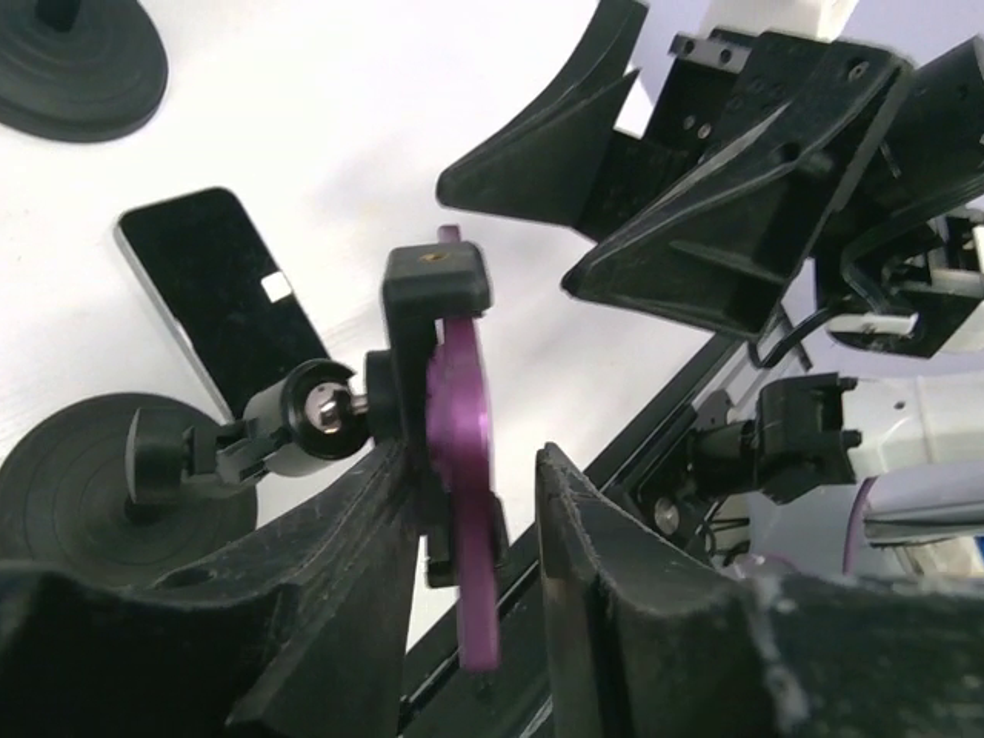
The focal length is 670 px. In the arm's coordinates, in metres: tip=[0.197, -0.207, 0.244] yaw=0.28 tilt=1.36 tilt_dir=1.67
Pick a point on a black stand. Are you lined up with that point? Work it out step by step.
Black stand: pixel (49, 62)
Going straight down, the gripper lands at: (182, 559)
Offset right in the image ~ -0.111 m
Offset up in the image ~ 0.228 m
Image right, in the arm's axes = (cos(yaw), sin(yaw)) = (cos(0.28), sin(0.28)) = (0.961, 0.276)
Image up, in the arm's axes = (-sin(yaw), cos(yaw)) = (-0.276, 0.961)
Move = offset right * image right + offset up * image up = -0.111 * (0.961, 0.276) + 0.228 * (-0.276, 0.961) = (-0.170, 0.188) m
Target = tip + move = (0.197, -0.207) + (-0.170, 0.188) = (0.027, -0.019) m
Distance to move = sqrt((-0.170)**2 + 0.188**2) = 0.253 m
Lined up (within 0.02 m)? 0.253 >= 0.02, so no
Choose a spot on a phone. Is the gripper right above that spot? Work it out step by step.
Phone: pixel (196, 249)
Going straight down, the gripper lands at: (182, 559)
Offset right in the image ~ -0.025 m, ignoring height (the point only appears right of the landing spot because of the viewpoint)
Offset up in the image ~ 0.159 m
Image right, in the arm's axes = (cos(yaw), sin(yaw)) = (cos(0.28), sin(0.28)) = (0.961, 0.276)
Image up, in the arm's axes = (-sin(yaw), cos(yaw)) = (-0.276, 0.961)
Move = offset right * image right + offset up * image up = -0.025 * (0.961, 0.276) + 0.159 * (-0.276, 0.961) = (-0.068, 0.146) m
Target = tip + move = (0.197, -0.207) + (-0.068, 0.146) = (0.129, -0.061) m
Distance to move = sqrt((-0.068)**2 + 0.146**2) = 0.161 m
Lined up (within 0.02 m)? 0.161 >= 0.02, so no
